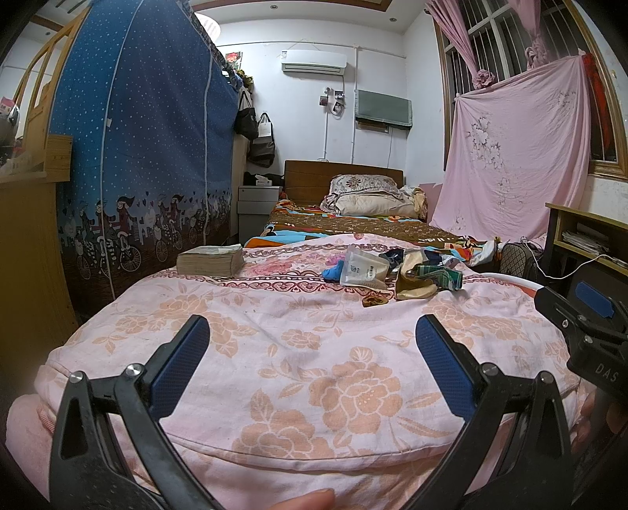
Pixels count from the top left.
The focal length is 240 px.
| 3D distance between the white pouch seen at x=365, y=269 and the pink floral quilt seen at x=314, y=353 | 6.5 inches |
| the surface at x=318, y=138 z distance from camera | 104.5 inches |
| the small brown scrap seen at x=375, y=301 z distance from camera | 10.6 inches |
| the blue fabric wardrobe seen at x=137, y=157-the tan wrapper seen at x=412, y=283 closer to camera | The tan wrapper |
